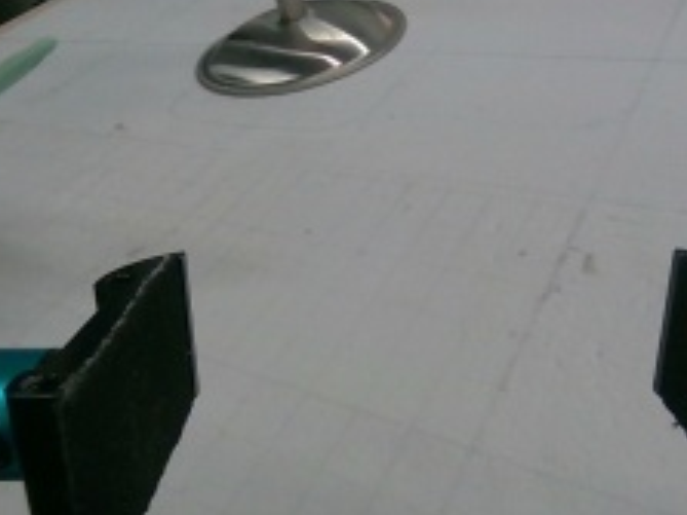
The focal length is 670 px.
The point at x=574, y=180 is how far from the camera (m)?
0.284

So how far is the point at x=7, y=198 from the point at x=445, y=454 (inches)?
12.0

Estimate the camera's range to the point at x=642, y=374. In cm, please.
20.3

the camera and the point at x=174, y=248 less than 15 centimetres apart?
nope

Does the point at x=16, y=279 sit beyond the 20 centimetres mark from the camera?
yep

